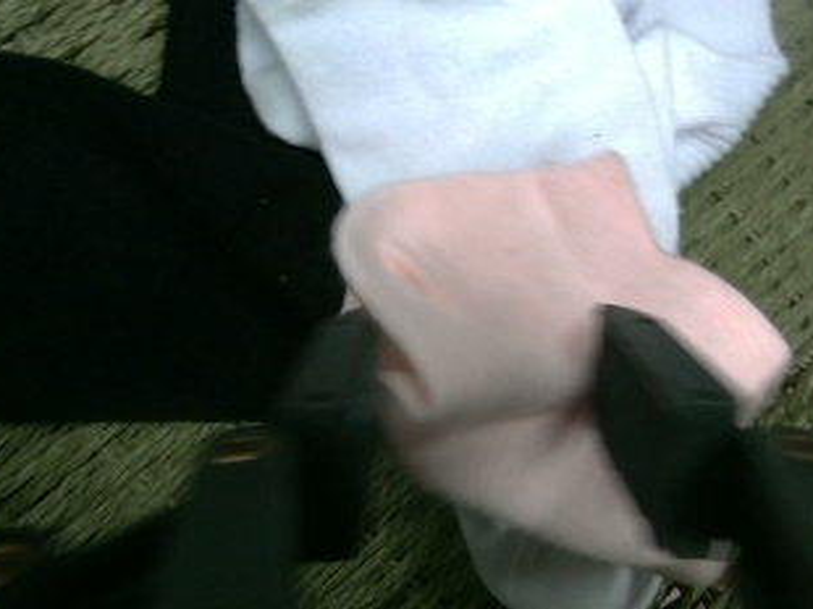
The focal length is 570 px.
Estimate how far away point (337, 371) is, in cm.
7.7
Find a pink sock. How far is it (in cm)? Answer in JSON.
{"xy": [483, 255], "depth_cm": 10.1}
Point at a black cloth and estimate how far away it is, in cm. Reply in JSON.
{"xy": [114, 284], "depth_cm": 12.7}
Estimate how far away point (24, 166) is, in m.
0.120
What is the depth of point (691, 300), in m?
0.102
